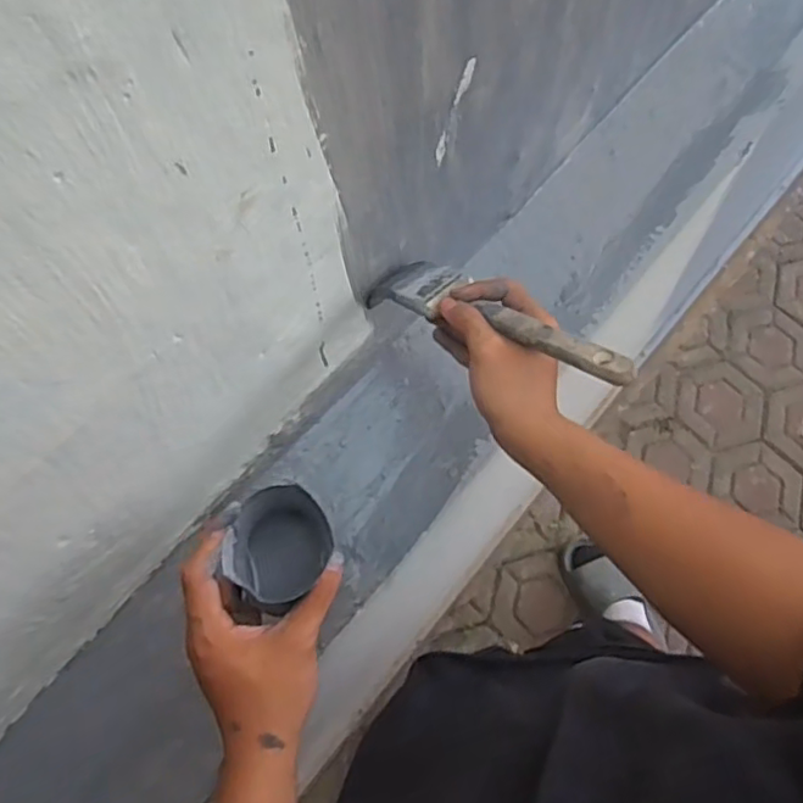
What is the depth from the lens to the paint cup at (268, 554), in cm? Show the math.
Edge pixels: (273, 485), (273, 621)
True size parallel to the image plane: about 9.3 cm
Apparent size = 621 - 485 = 136 px
Focal length: about 710 px
Depth = focal length * true size / apparent size = 710 * 9.3 / 136 = 48.6 cm
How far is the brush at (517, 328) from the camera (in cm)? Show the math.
Edge pixels: (374, 283), (635, 364)
True size parallel to the image plane: about 20.8 cm
Apparent size = sqrt((635 - 374)^2 + (364 - 283)^2) = 273 px
Depth = focal length * true size / apparent size = 710 * 20.8 / 273 = 54.1 cm
